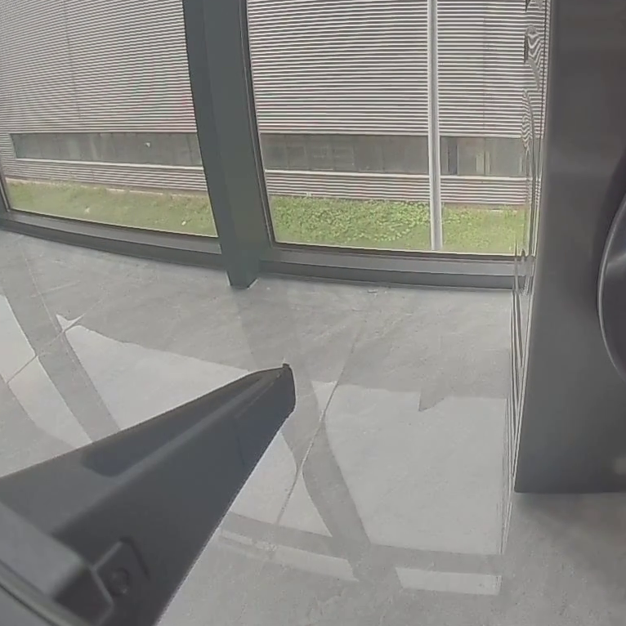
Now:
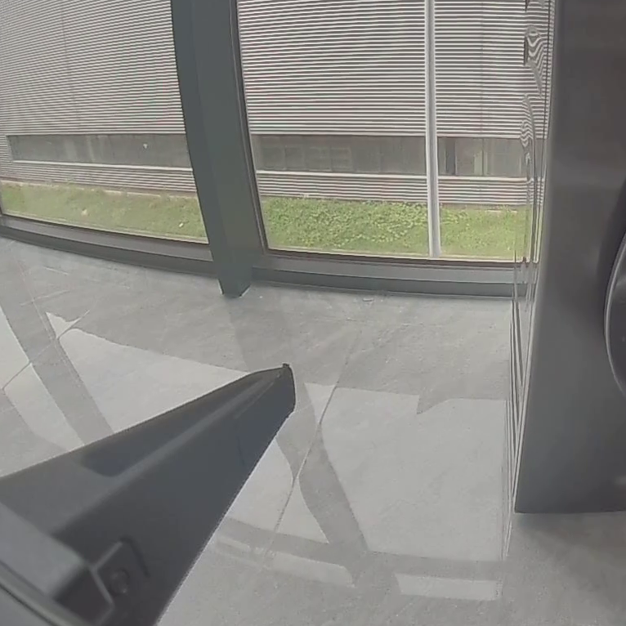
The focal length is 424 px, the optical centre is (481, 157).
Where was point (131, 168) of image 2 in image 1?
[138, 164]
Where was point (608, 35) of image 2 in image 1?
[599, 34]
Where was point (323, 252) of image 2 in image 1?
[327, 245]
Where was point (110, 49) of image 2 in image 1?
[118, 47]
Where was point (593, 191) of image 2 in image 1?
[586, 179]
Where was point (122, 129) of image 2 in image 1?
[130, 125]
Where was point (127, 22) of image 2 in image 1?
[134, 20]
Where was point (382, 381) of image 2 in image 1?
[386, 369]
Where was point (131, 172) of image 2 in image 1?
[138, 168]
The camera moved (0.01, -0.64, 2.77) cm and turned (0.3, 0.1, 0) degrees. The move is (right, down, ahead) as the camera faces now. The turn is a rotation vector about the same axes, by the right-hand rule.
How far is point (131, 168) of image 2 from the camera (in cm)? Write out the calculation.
Match in image 1: (138, 164)
Lens distortion: too large to triangulate
Depth by eye ≈ 109.8 cm
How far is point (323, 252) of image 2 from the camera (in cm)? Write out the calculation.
Match in image 1: (327, 245)
Lens distortion: too large to triangulate
Depth by eye ≈ 114.1 cm
